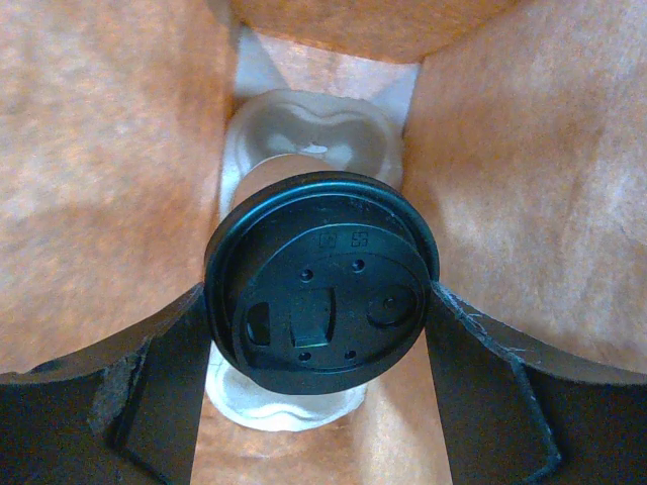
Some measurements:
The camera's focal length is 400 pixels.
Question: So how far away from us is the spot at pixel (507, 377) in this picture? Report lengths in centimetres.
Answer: roughly 8cm

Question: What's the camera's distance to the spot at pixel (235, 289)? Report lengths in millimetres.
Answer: roughly 123mm

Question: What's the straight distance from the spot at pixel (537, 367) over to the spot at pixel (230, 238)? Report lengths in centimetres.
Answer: roughly 9cm

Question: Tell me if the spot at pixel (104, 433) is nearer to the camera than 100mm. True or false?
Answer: true

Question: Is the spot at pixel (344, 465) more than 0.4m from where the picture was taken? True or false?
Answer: false

